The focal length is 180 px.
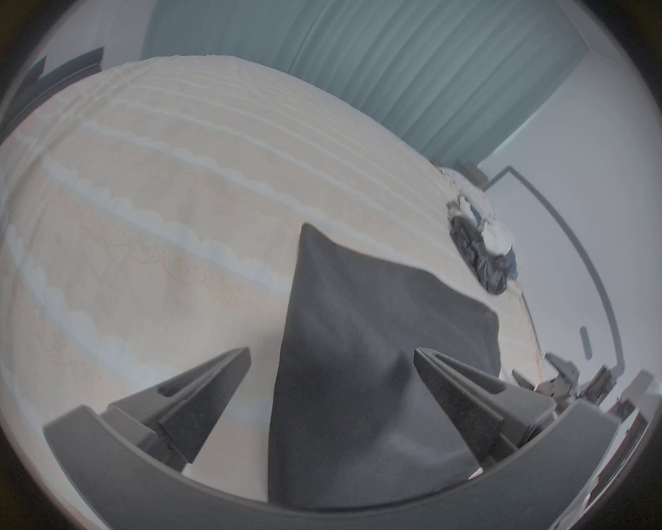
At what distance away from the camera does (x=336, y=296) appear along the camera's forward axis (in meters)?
0.12

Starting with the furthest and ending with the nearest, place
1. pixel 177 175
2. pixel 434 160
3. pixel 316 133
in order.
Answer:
1. pixel 434 160
2. pixel 316 133
3. pixel 177 175

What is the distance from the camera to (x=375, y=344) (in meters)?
0.12

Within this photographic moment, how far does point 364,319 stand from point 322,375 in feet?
0.16

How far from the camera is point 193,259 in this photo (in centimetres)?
9.1

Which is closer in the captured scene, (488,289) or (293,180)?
(293,180)

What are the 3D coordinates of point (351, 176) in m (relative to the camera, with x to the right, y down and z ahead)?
(0.031, -0.128, 0.242)

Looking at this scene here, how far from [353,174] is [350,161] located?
0.149 ft

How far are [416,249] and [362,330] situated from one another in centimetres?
16.4

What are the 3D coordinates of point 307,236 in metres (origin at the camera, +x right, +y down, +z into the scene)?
(-0.019, -0.023, 0.143)

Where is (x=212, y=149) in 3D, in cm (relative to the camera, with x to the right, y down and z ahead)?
(-11.7, -11.5, 13.9)

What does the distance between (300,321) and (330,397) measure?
47 millimetres

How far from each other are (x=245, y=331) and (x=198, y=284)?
0.123 feet

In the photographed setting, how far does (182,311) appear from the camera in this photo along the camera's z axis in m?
0.07

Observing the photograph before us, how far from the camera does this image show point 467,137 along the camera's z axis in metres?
1.06

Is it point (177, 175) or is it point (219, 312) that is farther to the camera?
point (177, 175)

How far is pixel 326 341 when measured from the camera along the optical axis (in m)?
0.10

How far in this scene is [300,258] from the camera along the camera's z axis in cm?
12.9

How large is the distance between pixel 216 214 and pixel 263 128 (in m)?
0.18

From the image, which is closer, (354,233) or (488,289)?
(354,233)

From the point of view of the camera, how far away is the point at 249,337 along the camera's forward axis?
87 mm

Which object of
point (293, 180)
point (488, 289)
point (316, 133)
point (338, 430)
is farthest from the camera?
point (488, 289)

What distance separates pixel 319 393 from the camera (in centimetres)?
8.5
